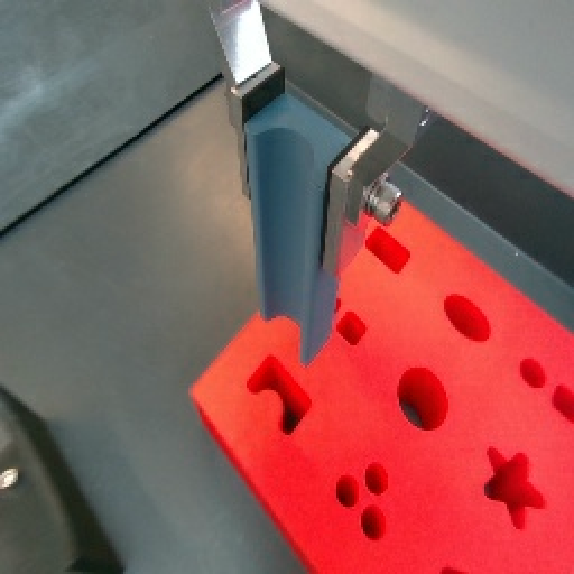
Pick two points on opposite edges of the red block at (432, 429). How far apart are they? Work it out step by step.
Actual span ≈ 24.3 cm
Edge pixels: (289, 537), (565, 329)
Apparent span = √((565 - 289)² + (537 - 329)²) = 346 px
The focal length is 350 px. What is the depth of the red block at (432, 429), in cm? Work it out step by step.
Depth = focal length × actual span / apparent span = 350 × 24.3 / 346 = 24.6 cm
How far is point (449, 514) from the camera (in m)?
0.215
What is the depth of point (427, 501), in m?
0.219
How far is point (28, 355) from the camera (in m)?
0.309
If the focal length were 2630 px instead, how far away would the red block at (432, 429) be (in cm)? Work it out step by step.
Depth = focal length × actual span / apparent span = 2630 × 24.3 / 346 = 184.7 cm
